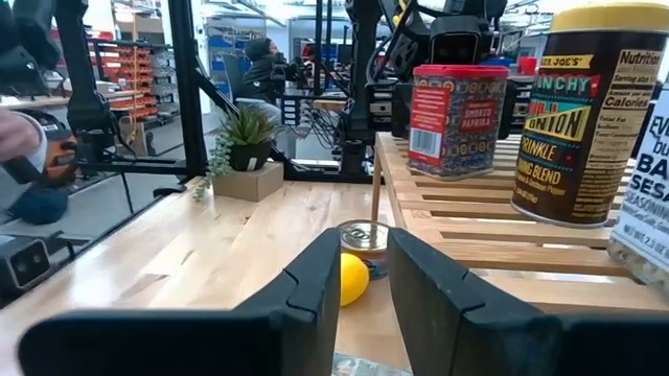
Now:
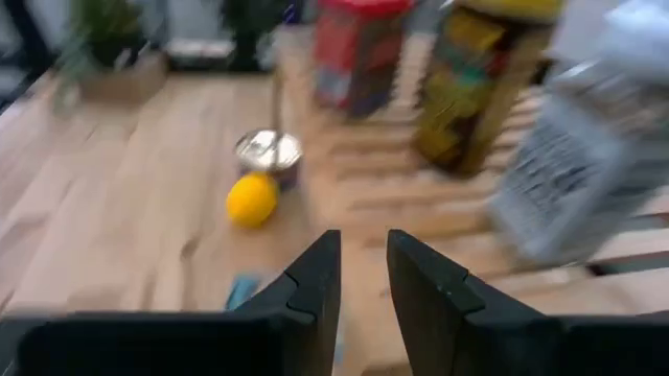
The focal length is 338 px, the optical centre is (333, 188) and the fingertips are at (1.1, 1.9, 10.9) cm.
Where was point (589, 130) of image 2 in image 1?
out of view
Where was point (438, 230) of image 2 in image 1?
[550, 264]
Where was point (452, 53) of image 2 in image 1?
[544, 89]
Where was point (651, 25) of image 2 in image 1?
out of view
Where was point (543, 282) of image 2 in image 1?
out of view
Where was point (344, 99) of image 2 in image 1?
[436, 156]
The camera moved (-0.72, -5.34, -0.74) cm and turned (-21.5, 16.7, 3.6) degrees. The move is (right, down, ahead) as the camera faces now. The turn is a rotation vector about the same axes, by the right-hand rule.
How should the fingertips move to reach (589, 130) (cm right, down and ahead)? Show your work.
Match in image 1: out of view, so can't triangulate
Depth by eye ≈ 12.1 cm
Right of the camera = (x - centre x) · depth / focal length = (589 - 333) · 12.1 / 338 = 9.2 cm
Down from the camera = (y - centre y) · depth / focal length = (130 - 188) · 12.1 / 338 = -2.1 cm
Offset = (right, down, depth) - fingertips = (9.2, -2.1, 12.1) - (1.1, 1.9, 10.9) = (8.1, -4.0, 1.2) cm
If I closed now, would that point be between the fingertips? no
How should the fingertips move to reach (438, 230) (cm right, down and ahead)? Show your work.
Match in image 1: (550, 264)
Lens distortion: small
Without the rotation = (550, 264) rotated by (21.5, -16.7, -3.6) degrees = (429, 124)
Shift in y = 124 - 230 = -106 px
Pixels from centre = 124 - 188 = -64 px
Depth = (focal length · move down - pixels from centre · move ahead) / shift = (338 · (-5.34) - (-64) · (-0.74)) / (-106) = (-1804.92 - 47.36) / (-106) = -1852.28 / (-106) = 17.5 cm
Right of the camera = (x - centre x) · depth / focal length = (438 - 333) · 17.5 / 338 = 5.4 cm
Down from the camera = (y - centre y) · depth / focal length = (230 - 188) · 17.5 / 338 = 2.2 cm
Offset = (right, down, depth) - fingertips = (5.4, 2.2, 17.5) - (1.1, 1.9, 10.9) = (4.3, 0.3, 6.6) cm
If I closed now, would that point be between the fingertips? no
